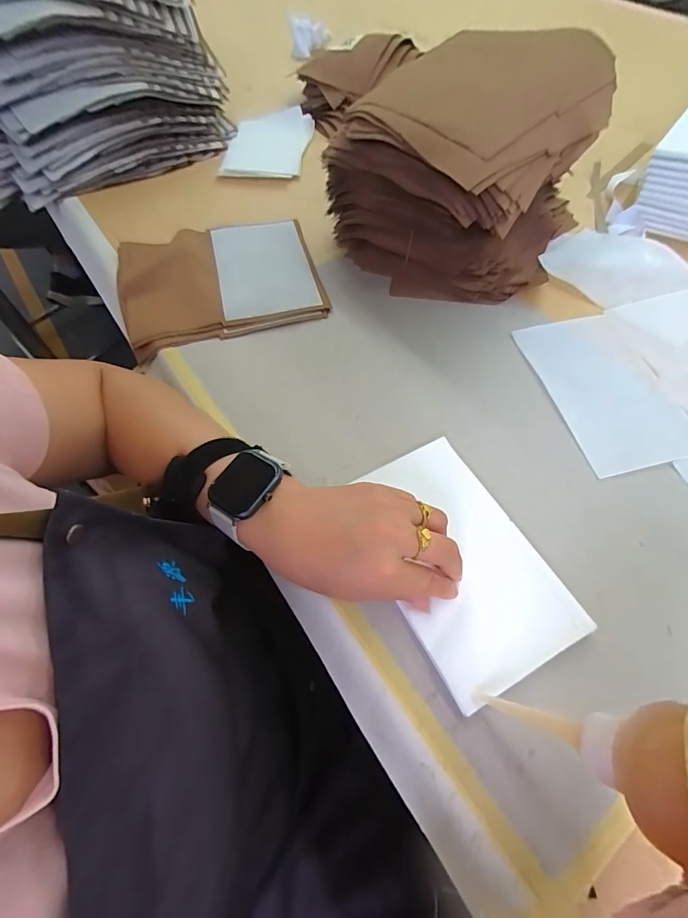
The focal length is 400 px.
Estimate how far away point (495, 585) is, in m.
0.301
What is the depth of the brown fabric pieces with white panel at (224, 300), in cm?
48.3
